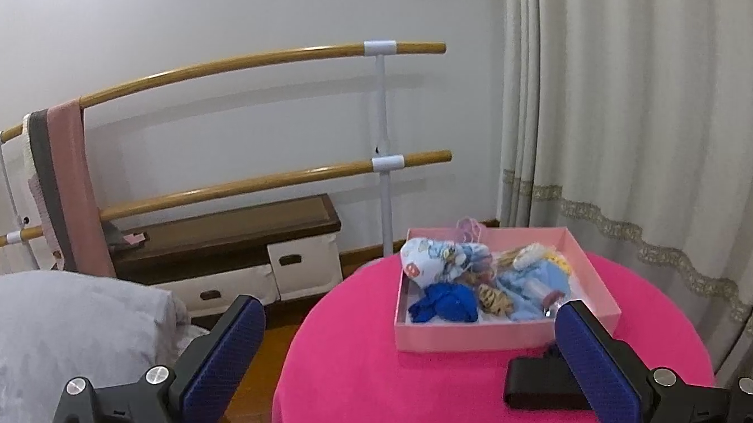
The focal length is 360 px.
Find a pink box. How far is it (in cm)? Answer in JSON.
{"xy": [523, 334], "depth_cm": 40.9}
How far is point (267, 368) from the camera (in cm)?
122.9
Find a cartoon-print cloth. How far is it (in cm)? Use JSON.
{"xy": [427, 261], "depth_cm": 49.8}
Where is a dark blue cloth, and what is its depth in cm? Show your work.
Pixel: (451, 301)
Edge pixels: (414, 303), (476, 302)
Apparent size = sqrt((476 - 414)^2 + (303 - 302)^2) = 62 px
Real size ≈ 8.8 cm
Depth = focal length * real size / apparent size = 360 * 8.8 / 62 = 51.1 cm
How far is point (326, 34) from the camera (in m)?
1.50
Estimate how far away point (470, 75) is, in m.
1.85
